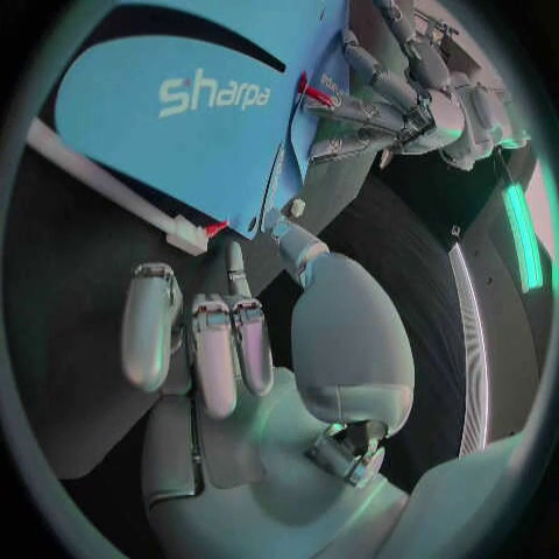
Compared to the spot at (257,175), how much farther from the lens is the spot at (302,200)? Approximately 11.7 centimetres.
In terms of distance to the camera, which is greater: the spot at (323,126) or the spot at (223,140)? The spot at (323,126).
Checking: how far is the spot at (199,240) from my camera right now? Approximately 11.4 centimetres.
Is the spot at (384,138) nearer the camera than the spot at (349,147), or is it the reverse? The spot at (384,138).
